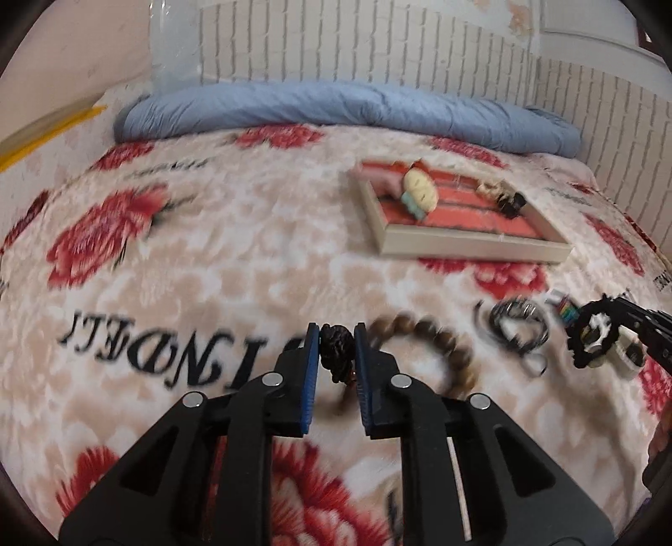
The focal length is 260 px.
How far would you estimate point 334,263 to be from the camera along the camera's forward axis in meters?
0.262

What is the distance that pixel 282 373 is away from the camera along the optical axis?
0.082 metres

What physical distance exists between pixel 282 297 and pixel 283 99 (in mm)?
745

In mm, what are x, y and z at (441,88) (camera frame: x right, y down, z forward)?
(542, -919, 1019)

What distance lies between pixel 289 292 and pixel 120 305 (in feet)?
0.593

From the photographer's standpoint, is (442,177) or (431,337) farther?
(442,177)

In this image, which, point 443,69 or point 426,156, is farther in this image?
point 443,69

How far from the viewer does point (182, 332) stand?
0.186m

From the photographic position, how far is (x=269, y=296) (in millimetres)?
223

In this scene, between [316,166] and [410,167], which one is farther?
[316,166]

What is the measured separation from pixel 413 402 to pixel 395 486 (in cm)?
10.5

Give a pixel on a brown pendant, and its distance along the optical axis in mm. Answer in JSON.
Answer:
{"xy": [336, 349], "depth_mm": 114}

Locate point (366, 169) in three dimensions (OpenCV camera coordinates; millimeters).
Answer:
(44, -141, 353)

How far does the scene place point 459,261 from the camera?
281 mm

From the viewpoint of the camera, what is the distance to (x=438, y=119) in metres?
0.747

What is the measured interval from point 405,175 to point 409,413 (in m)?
0.331

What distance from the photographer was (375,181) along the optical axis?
330mm

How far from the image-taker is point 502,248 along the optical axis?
0.886 feet
